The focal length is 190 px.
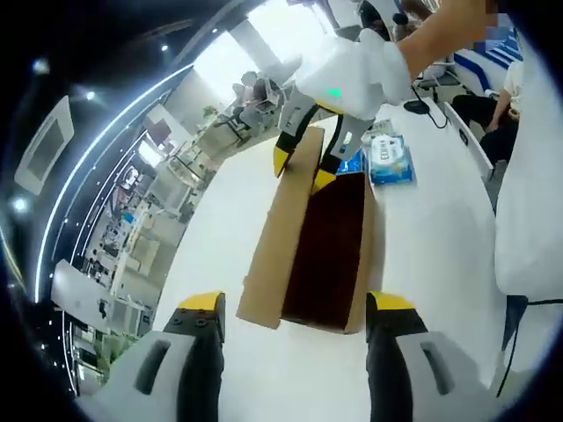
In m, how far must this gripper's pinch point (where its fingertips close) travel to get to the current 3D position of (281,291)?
0.044

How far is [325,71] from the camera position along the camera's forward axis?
96 mm

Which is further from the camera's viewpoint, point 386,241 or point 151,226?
point 151,226

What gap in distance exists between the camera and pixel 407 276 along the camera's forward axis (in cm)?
27.3

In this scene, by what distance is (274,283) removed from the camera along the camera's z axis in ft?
0.544

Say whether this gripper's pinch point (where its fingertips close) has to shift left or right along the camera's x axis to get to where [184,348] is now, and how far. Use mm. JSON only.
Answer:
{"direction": "left", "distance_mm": 41}

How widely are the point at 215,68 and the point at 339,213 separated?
17.391 ft

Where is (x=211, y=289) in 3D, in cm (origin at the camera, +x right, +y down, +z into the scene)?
(-25.9, 24.2, 52.7)

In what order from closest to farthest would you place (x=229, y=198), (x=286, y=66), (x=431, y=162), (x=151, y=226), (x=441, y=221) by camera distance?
1. (x=441, y=221)
2. (x=431, y=162)
3. (x=229, y=198)
4. (x=151, y=226)
5. (x=286, y=66)

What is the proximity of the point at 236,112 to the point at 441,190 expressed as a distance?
11.816 feet

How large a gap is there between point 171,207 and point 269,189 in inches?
74.39

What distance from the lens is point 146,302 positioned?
6.186 feet

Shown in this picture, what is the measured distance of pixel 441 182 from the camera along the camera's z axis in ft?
1.038

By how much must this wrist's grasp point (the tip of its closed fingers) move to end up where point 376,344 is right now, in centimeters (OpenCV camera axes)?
(4.3, 1.2, -5.8)

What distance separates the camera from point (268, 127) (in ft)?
10.361

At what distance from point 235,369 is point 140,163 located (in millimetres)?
3305

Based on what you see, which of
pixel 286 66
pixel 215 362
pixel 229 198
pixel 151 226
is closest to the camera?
pixel 215 362

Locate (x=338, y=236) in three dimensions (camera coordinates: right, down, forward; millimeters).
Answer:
(102, 47, 397)

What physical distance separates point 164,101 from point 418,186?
6.445 meters

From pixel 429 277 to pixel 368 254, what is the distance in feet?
0.422

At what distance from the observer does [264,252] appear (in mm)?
181

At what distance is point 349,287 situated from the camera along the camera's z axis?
0.320 m

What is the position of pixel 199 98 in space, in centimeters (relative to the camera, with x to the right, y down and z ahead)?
(-261.3, -327.6, 403.2)

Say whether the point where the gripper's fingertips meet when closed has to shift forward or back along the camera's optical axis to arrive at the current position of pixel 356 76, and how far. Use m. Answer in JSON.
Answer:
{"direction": "back", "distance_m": 0.033}

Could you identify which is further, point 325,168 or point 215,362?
point 325,168

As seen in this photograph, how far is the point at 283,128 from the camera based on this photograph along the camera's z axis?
19.6cm

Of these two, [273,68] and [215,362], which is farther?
[273,68]
